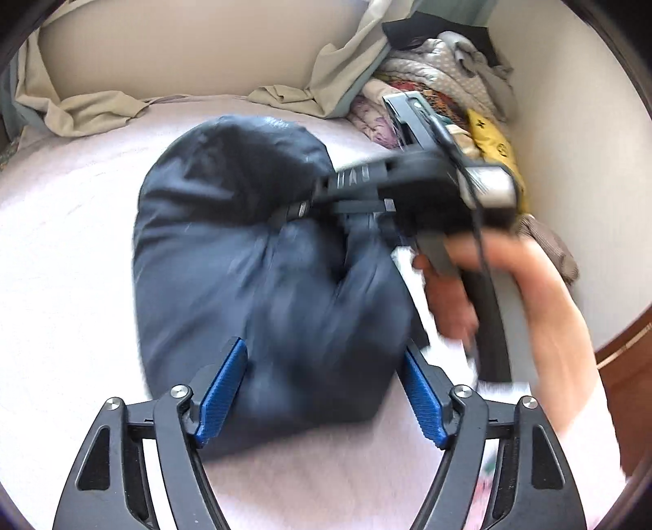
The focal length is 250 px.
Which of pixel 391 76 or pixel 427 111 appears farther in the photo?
pixel 391 76

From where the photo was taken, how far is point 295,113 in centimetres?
66.8

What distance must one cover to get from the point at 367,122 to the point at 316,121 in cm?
16.9

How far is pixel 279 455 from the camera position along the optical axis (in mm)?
190

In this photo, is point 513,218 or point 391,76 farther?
point 391,76

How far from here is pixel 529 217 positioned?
533 millimetres

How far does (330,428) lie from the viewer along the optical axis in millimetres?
217

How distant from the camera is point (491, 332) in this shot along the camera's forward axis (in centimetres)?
11.4

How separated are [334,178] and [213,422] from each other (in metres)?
0.137

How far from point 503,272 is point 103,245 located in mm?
436

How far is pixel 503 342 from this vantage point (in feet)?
0.354

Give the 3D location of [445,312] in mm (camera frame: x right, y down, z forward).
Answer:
(75, 21, 133)

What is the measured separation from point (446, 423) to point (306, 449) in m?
0.187

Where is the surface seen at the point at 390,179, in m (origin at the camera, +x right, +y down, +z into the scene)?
(0.036, -0.048, 0.116)

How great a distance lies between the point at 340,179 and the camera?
0.136 metres

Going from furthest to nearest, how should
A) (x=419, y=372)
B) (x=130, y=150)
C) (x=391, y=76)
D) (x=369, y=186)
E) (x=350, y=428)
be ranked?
(x=391, y=76) → (x=130, y=150) → (x=350, y=428) → (x=369, y=186) → (x=419, y=372)

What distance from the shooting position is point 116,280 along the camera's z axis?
0.239 m
